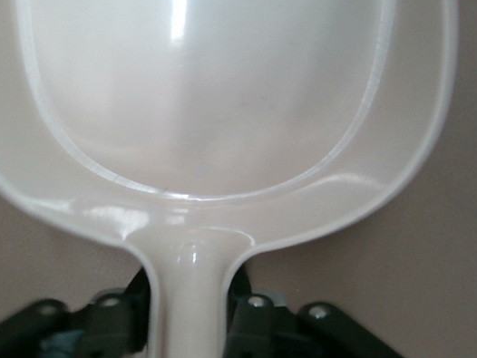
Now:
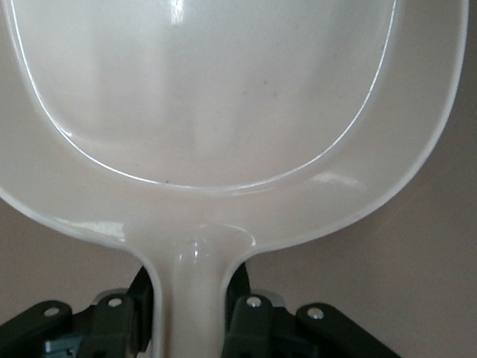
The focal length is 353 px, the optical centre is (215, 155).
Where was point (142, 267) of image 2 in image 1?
on the gripper
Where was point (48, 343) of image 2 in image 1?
on the gripper
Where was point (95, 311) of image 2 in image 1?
on the gripper
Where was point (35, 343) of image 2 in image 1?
on the gripper
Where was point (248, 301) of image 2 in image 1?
on the gripper
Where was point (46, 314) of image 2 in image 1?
on the gripper
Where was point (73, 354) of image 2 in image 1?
on the gripper
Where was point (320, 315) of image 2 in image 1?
on the gripper
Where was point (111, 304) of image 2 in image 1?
on the gripper
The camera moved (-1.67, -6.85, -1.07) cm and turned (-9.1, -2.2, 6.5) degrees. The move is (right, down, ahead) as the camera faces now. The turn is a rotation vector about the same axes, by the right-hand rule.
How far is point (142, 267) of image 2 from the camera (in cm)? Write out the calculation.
Same point in image 1: it moves with the camera, so can't triangulate
Depth by eye ≈ 14.9 cm
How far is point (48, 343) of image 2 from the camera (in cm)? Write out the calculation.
Same point in image 1: it moves with the camera, so can't triangulate
Depth by eye ≈ 10.2 cm
